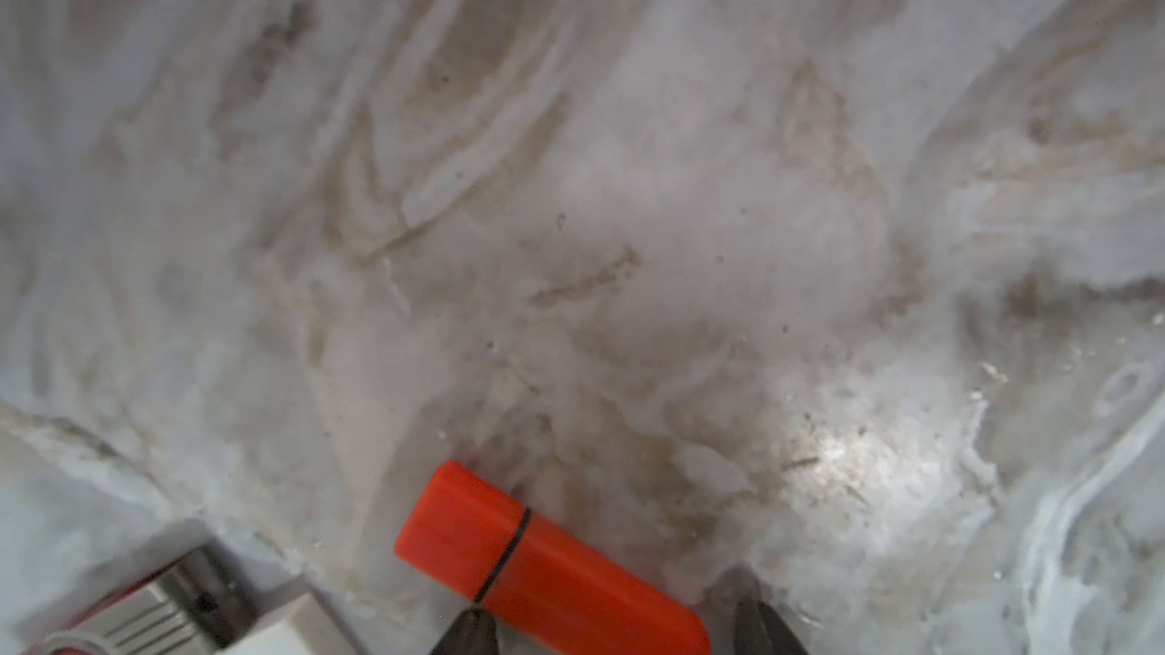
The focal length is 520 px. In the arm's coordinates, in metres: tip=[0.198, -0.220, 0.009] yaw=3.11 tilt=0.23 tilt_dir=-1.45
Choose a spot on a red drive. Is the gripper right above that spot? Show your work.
Red drive: pixel (158, 626)
Spot straight below the gripper: (619, 630)
Offset right in the image ≈ -0.081 m
Offset up in the image ≈ 0.004 m
Image right, in the arm's axes = (cos(yaw), sin(yaw)) = (cos(3.11), sin(3.11)) = (-1.000, 0.032)
Image up, in the arm's axes = (-sin(yaw), cos(yaw)) = (-0.032, -1.000)
Move = offset right × image right + offset up × image up = -0.081 × (-1.000, 0.032) + 0.004 × (-0.032, -1.000) = (0.081, -0.007) m
New position = tip + move = (0.198, -0.220) + (0.081, -0.007) = (0.279, -0.227) m
Length of the move = √(0.081² + (-0.007)²) = 0.081 m
Lined up (within 0.02 m)? 0.081 ≥ 0.02, so no
